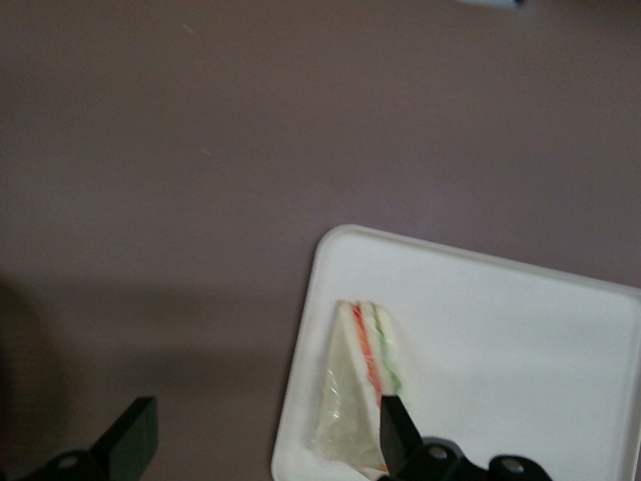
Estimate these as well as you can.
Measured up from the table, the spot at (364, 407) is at 1.7 centimeters.
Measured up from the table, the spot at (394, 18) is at 0.0 centimeters.
